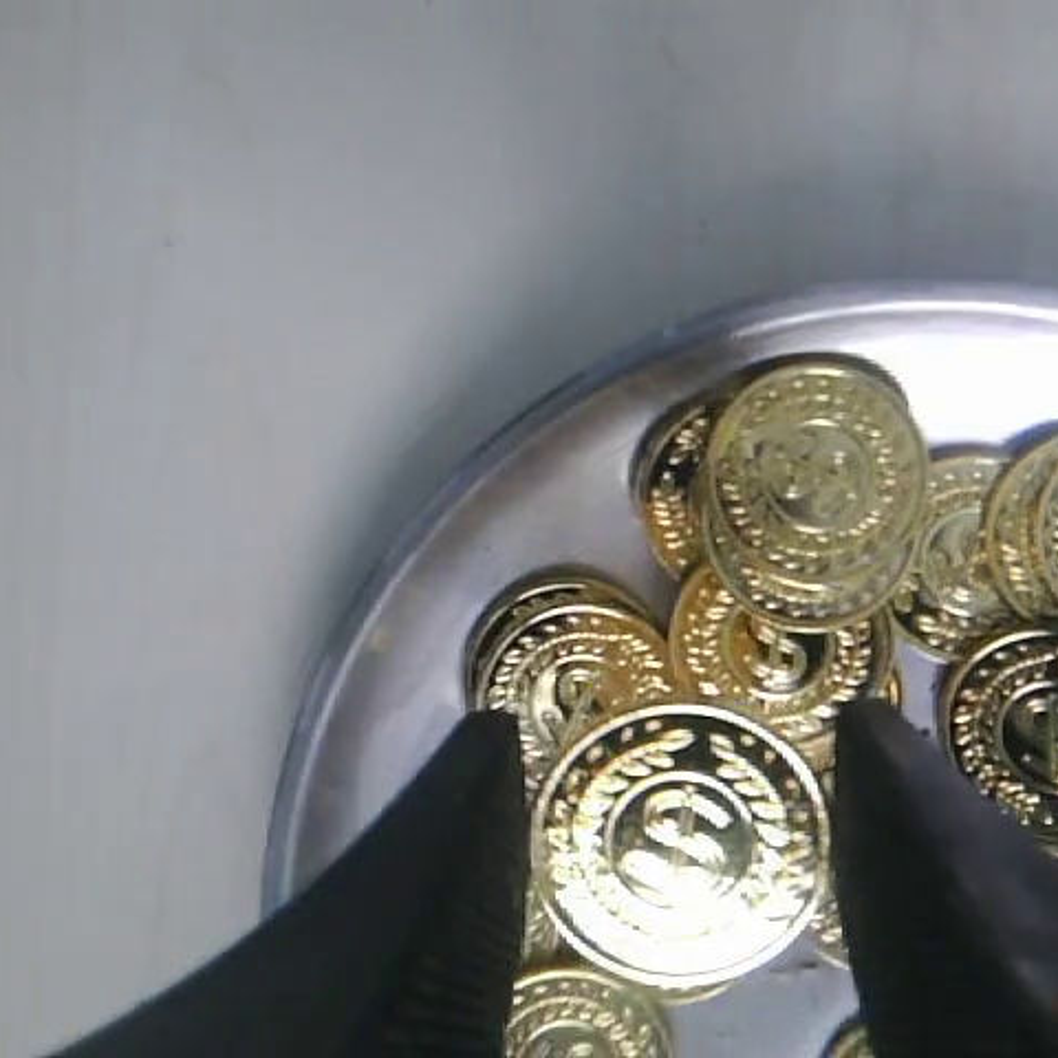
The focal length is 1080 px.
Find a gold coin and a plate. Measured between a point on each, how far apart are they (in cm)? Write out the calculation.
Gold coin: pixel (679, 827), depth ≈ 11.8 cm
Plate: pixel (995, 364), depth ≈ 16.7 cm
Difference across the image ≈ 7.4 cm
Depth difference = 16.7 − 11.8 = 4.9 cm
Total distance = √(difference across the image² + depth difference²) = √(7.4² + 4.9²) = 8.9 cm
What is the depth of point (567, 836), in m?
0.122
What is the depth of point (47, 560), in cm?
18.9
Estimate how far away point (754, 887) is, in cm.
12.0
